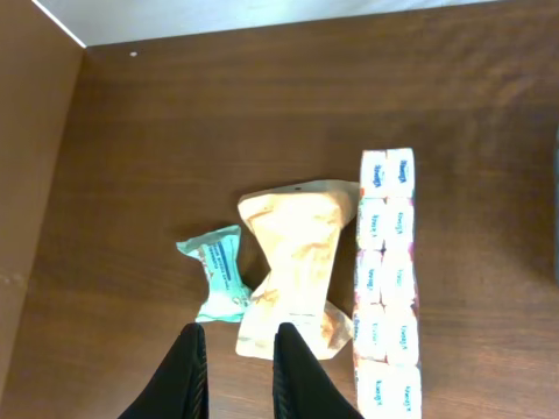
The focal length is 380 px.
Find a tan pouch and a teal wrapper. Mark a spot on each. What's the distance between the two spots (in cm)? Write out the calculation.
Tan pouch: at (292, 268), depth: about 44.4 cm
Teal wrapper: at (218, 274), depth: about 44.9 cm
Difference across the image: about 8.8 cm
Depth difference = 44.9 - 44.4 = 0.5 cm
Straight-line distance = sqrt(difference across the image^2 + depth difference^2) = sqrt(8.8^2 + 0.5^2) = 8.8 cm
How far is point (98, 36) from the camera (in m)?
0.65
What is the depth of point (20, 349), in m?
0.56
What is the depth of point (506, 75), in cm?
45.4
